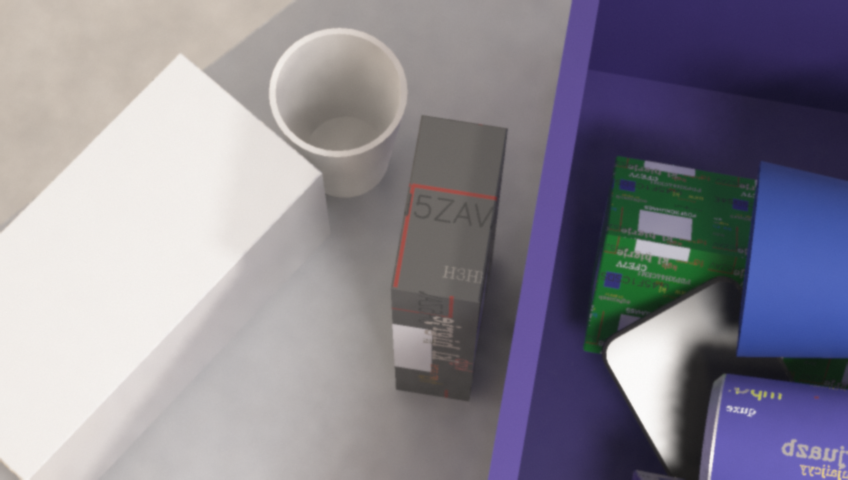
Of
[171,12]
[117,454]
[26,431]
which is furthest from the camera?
[171,12]

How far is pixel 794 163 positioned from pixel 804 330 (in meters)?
0.215

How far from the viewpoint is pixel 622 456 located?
40.25 inches

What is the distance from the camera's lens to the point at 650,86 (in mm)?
1083

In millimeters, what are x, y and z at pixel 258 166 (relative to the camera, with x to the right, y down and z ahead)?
(-80, -36, 969)

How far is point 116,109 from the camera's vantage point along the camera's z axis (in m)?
1.910

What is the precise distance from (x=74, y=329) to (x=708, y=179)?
0.321 meters

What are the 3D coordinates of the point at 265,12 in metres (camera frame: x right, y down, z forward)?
(-0.153, -0.220, 1.940)

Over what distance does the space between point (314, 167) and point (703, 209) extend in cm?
19.1

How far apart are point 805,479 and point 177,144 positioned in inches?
13.38

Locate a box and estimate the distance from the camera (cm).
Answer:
(445,255), 85.9 cm

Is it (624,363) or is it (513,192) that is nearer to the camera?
(624,363)

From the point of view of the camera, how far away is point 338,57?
1.019m

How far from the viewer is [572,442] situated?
1.024 metres

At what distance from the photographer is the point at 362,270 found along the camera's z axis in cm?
105.7

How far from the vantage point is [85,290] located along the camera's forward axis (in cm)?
95.0

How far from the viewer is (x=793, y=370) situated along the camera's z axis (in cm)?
98.4
